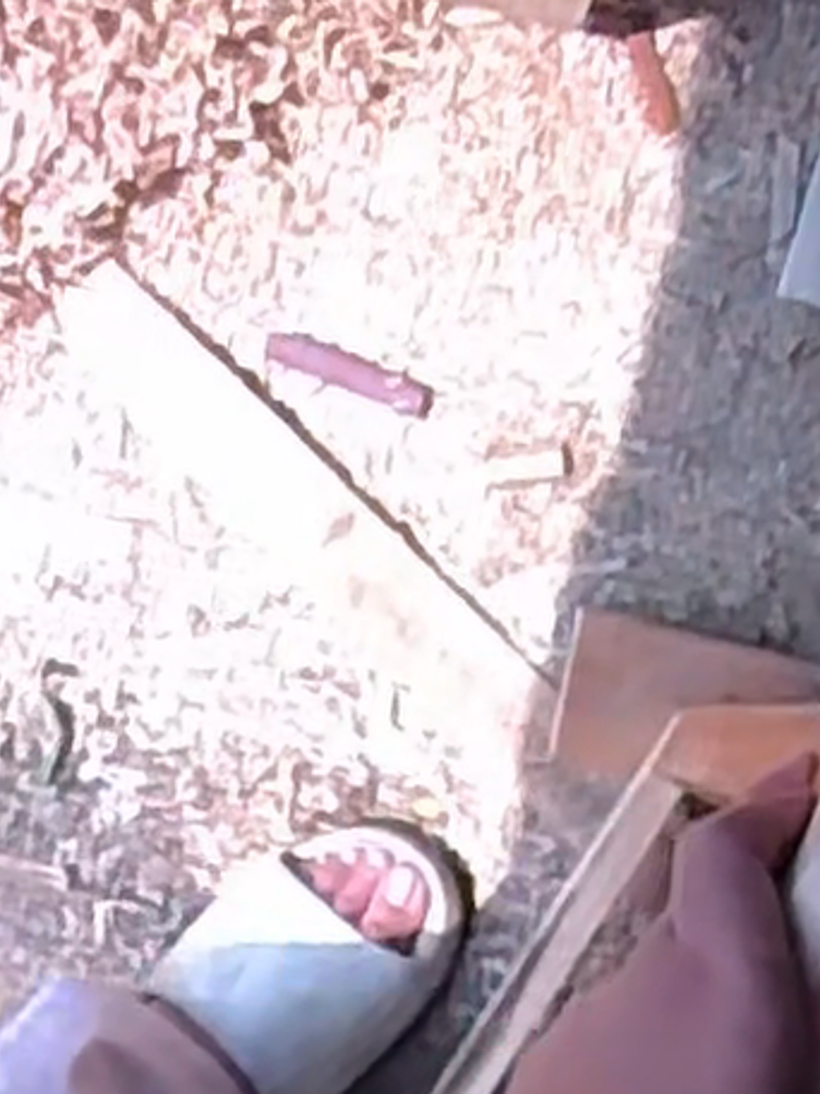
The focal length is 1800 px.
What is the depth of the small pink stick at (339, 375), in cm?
104.6
